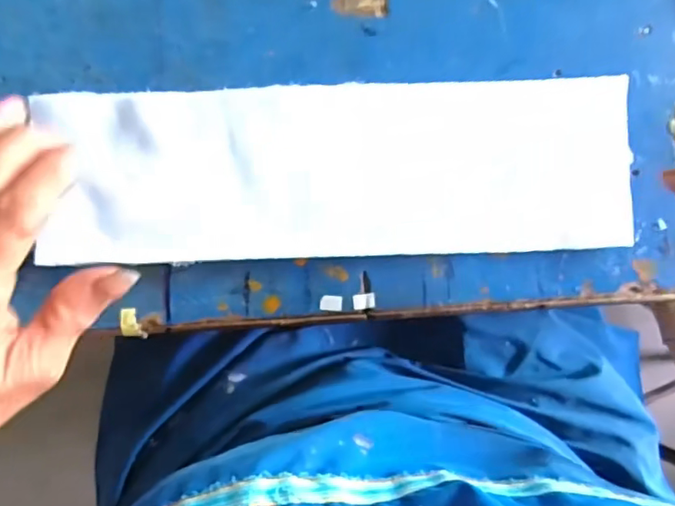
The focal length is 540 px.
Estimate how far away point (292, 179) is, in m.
0.296
